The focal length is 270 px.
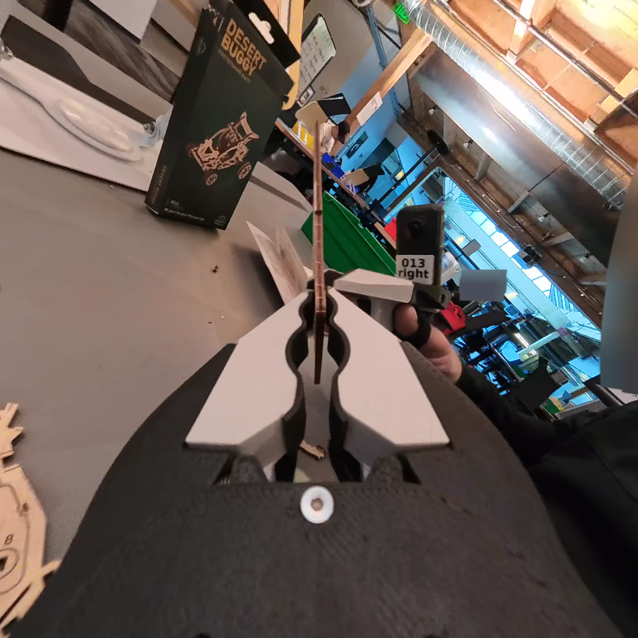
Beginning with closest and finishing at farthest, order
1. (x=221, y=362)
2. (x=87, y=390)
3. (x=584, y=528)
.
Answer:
(x=221, y=362), (x=87, y=390), (x=584, y=528)

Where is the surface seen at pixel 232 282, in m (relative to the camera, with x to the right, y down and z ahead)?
(-0.096, -0.041, 0.298)

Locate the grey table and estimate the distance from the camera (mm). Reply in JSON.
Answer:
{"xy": [103, 310], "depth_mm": 172}

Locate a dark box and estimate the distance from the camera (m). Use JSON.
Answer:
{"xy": [221, 138], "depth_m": 0.266}

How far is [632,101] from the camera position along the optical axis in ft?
8.758

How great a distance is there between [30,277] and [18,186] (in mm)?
85

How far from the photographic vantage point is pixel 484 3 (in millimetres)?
3237

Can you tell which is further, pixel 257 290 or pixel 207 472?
pixel 257 290

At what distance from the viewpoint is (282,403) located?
7.3 cm

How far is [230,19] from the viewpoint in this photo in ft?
0.697

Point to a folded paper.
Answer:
(276, 262)

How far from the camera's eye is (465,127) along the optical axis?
3.855 metres

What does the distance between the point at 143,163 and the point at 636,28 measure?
444.7cm

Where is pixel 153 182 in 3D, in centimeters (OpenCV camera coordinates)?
(-16.1, -13.3, 26.0)

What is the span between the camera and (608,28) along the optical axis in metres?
2.585

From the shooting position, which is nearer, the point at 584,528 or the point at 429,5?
the point at 584,528

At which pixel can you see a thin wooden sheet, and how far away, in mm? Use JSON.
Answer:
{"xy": [318, 207], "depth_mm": 146}

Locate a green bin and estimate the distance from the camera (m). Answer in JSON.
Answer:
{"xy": [345, 238], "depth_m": 0.585}

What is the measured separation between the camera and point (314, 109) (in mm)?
2510

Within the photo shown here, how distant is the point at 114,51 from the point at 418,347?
420.6 centimetres

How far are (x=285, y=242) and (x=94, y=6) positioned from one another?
5.228m

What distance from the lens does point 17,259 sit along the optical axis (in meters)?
0.155
